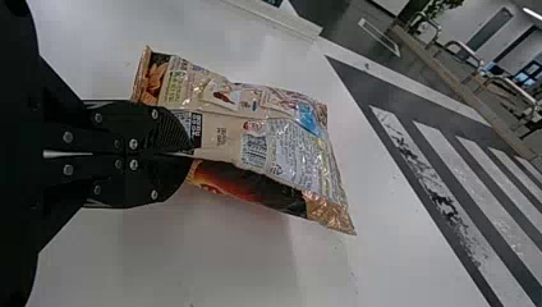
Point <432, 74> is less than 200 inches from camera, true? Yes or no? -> No
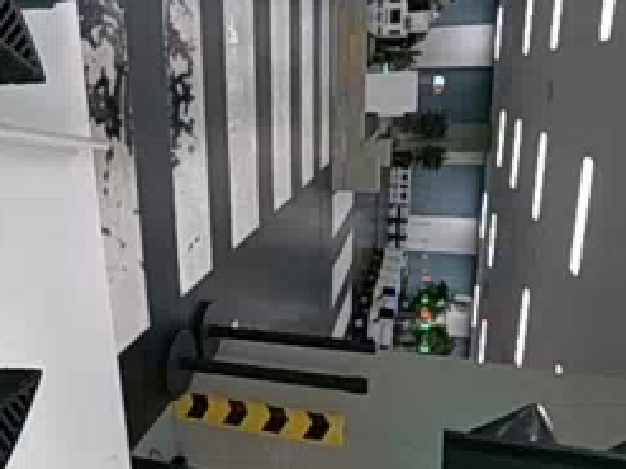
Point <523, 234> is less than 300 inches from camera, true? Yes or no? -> No
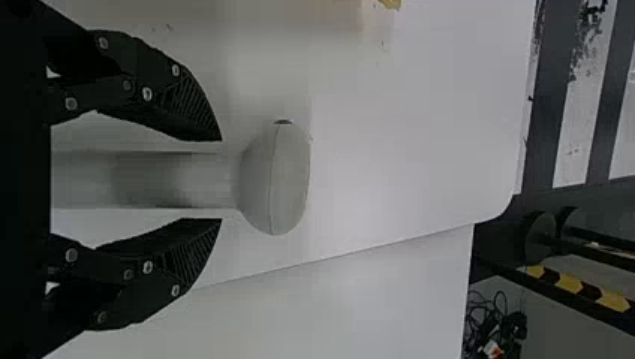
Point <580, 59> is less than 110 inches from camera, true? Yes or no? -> Yes
